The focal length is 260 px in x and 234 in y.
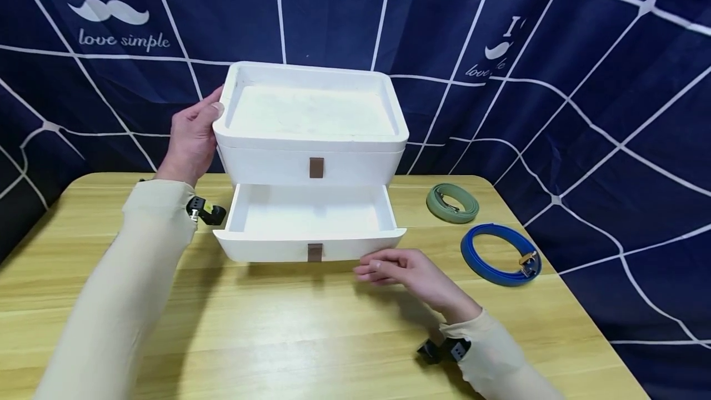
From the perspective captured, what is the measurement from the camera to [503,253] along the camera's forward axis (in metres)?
0.56

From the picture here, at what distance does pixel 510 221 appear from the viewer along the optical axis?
2.061ft

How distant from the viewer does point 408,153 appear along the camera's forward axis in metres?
0.65

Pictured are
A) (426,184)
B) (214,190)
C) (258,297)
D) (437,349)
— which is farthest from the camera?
(426,184)

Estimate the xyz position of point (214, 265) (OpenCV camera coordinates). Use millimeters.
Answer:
(-236, 130, 458)

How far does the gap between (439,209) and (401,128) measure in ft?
0.92

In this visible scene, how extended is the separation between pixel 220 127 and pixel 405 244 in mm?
428

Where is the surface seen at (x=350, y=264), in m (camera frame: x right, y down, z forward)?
(0.006, 0.137, 0.491)

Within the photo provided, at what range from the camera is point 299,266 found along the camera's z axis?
47.5 cm

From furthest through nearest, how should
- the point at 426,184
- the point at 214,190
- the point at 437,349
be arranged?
1. the point at 426,184
2. the point at 214,190
3. the point at 437,349

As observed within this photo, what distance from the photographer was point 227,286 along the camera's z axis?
43.9 cm

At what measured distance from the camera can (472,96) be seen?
538mm

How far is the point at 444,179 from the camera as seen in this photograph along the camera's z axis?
28.49 inches

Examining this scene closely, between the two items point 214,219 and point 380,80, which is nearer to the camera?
point 214,219

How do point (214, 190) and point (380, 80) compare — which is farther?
point (214, 190)

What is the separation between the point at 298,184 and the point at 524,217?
1.798 feet

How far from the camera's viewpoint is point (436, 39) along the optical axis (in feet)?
1.43

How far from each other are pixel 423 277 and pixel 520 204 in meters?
0.45

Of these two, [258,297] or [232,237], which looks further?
[258,297]

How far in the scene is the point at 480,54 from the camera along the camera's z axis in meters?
0.45

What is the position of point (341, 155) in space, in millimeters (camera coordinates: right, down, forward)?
(-9, -72, 378)

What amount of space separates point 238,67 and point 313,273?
41.2 centimetres

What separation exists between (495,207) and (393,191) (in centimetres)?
26.9
